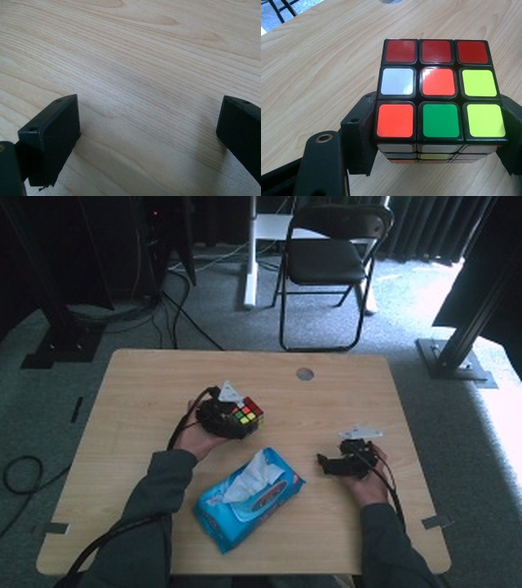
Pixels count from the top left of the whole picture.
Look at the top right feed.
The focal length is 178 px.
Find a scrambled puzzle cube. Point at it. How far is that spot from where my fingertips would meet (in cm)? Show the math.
Where the fingertips would meet: pixel (432, 110), depth ≈ 11.4 cm
Scrambled puzzle cube: pixel (439, 92), depth ≈ 8.6 cm
Forward = object depth - fingertip depth = 8.6 - 11.4 = -2.8 cm
Right of the fingertips ≈ 0.1 cm
Down from the fingertips ≈ -1.0 cm
Total distance = √(forward² + right² + down²) = √((-2.8)² + 0.1² + (-1.0)²) = 3.0 cm
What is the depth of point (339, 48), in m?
0.25
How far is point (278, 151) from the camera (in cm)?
17.8
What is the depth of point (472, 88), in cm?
8.6
